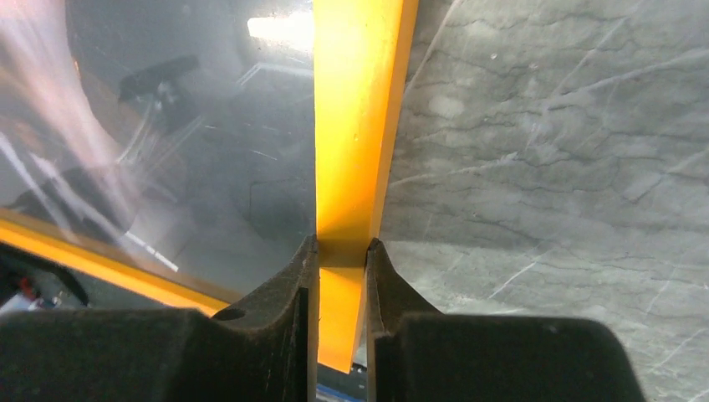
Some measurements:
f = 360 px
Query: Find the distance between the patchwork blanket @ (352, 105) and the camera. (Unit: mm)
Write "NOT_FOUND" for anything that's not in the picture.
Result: NOT_FOUND
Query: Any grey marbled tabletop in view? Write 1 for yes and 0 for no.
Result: 1
